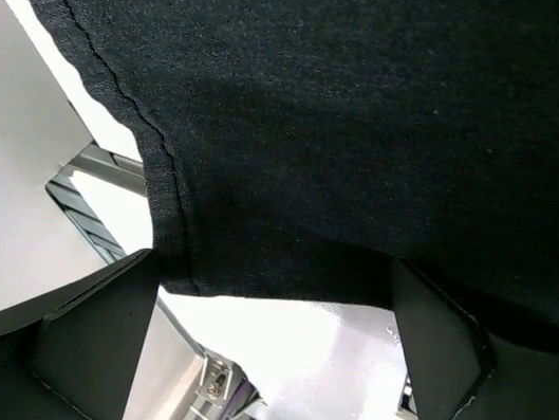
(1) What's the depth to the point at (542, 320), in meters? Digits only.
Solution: 0.109
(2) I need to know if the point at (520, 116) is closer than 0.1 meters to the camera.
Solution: Yes.
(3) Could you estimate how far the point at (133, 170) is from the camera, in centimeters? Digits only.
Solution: 21.3
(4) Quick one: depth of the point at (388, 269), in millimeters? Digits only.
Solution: 137
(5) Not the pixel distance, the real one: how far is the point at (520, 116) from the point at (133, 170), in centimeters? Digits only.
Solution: 18.2
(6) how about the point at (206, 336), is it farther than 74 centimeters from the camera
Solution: No.
